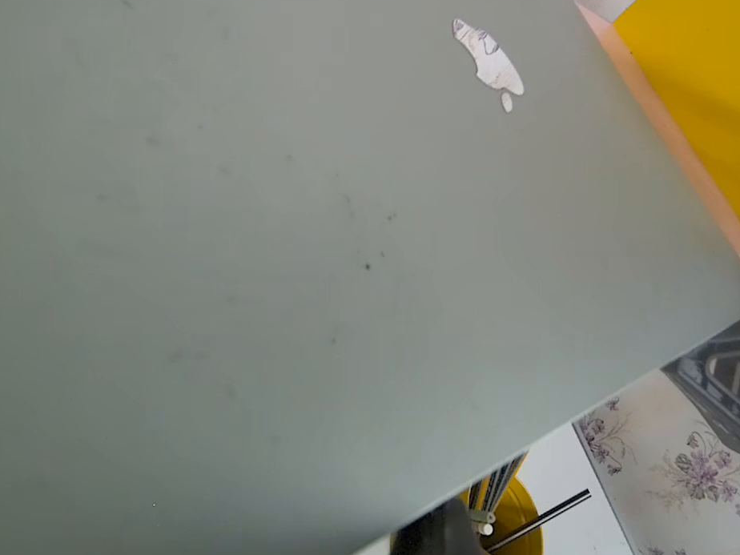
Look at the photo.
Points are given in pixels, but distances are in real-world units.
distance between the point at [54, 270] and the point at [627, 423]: 91.3 centimetres.
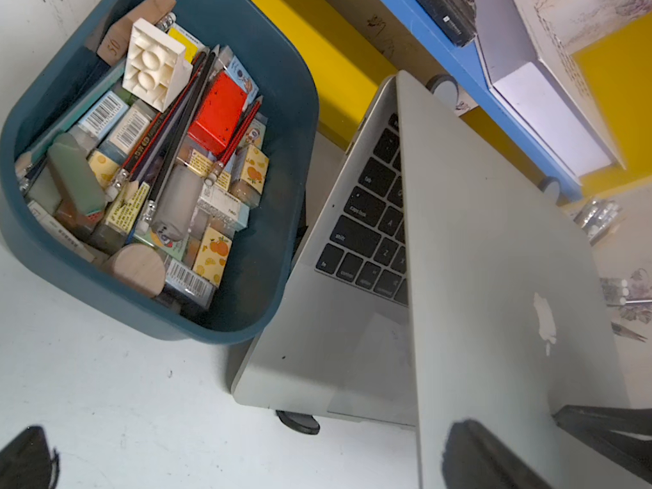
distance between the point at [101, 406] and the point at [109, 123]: 14.8 centimetres.
